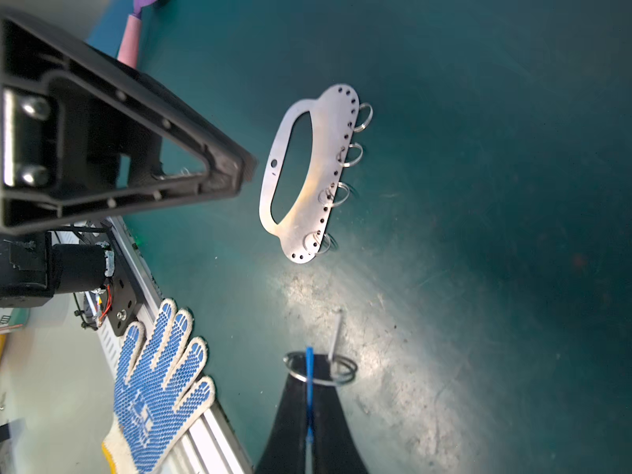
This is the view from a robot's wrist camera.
Query: Is pixel (614, 235) nearer to the point the photo was taken from than pixel (81, 29)? Reply YES or NO.
Result: NO
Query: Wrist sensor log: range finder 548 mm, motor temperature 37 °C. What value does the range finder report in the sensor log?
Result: 548 mm
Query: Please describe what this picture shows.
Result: A dark green work surface holds a flat metal plate with a handle opening and several rings attached along its edge, while a glove lies at the left and gripper parts extend into view.
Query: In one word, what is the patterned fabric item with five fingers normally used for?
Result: Protection
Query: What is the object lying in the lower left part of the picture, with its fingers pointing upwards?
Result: It is a white work glove with a blue dotted grip pattern.
Query: Guess how far the point near (336, 332) is from the lens.
Result: 22.2 centimetres
